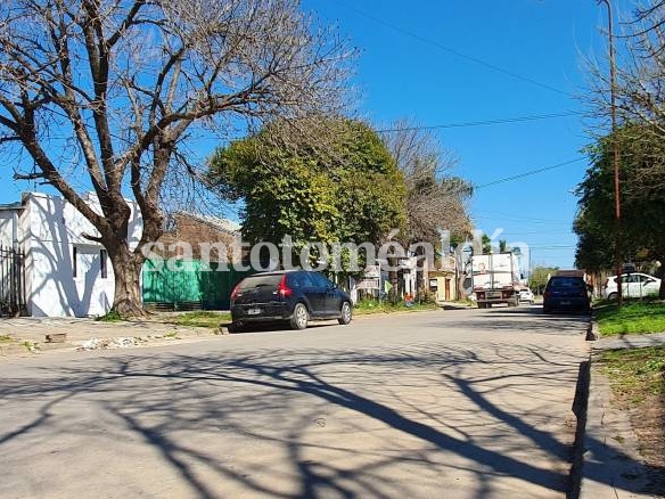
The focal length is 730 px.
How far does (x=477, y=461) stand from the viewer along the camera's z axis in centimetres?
514

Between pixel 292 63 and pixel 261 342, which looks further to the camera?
pixel 292 63

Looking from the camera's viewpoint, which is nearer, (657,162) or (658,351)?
(658,351)

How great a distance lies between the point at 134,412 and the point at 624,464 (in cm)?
426

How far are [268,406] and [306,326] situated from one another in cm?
1263

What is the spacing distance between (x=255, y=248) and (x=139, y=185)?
28.5 feet

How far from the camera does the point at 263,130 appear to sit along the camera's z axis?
18557 mm

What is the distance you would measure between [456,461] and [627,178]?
17.1 m

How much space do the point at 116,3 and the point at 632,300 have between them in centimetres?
2418

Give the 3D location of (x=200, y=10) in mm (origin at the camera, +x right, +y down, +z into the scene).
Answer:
(-2880, -5225, 16008)

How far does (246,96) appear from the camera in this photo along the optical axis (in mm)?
17042

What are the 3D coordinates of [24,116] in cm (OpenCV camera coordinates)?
(-712, -307, 1693)

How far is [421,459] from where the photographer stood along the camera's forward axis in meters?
5.18

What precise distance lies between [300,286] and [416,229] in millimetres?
19050

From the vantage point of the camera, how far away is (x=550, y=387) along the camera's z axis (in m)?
8.22

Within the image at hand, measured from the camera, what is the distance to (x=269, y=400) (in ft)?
24.1

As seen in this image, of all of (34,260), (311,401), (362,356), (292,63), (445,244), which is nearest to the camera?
(311,401)

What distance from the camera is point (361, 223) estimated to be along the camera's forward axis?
2935cm

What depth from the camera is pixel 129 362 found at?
10.7 metres

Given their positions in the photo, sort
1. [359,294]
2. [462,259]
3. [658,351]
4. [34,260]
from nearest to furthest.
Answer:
[658,351] < [34,260] < [359,294] < [462,259]

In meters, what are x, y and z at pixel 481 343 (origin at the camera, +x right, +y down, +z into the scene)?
(2.65, 1.67, 13.00)

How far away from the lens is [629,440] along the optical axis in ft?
16.1

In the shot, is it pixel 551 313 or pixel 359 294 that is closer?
pixel 551 313
